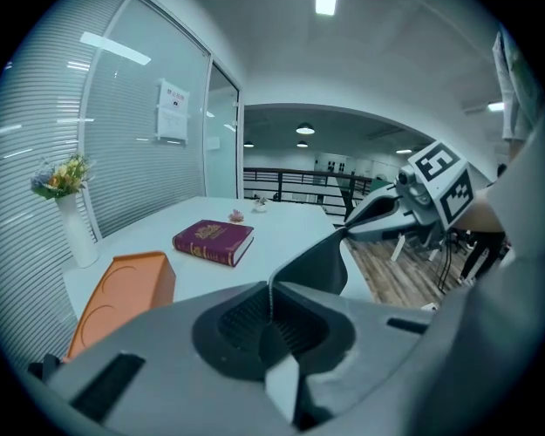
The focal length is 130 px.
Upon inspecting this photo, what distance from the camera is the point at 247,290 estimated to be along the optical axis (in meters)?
0.086

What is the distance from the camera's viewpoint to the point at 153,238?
15.82 inches

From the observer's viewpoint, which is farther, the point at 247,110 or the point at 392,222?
the point at 247,110

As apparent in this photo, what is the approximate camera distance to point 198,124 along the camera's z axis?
1.068 meters

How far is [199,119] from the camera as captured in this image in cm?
106.0

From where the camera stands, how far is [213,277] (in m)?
0.283

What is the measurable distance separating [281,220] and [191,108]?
4.444 ft

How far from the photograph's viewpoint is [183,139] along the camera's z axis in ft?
3.112

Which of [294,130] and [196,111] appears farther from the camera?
[294,130]

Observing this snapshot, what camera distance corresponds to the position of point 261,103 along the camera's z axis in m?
1.883

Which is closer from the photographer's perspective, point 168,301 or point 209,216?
point 168,301

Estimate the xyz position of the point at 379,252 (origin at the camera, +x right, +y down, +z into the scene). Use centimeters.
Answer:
(155.9, 50.3, 157.8)

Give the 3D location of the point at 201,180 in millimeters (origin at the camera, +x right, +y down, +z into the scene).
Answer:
(-786, -423, 1330)

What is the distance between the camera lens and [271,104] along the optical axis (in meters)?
1.886

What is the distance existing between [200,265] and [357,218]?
0.373 meters

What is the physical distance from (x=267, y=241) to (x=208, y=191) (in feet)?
4.532

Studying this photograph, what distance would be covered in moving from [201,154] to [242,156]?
3.760ft

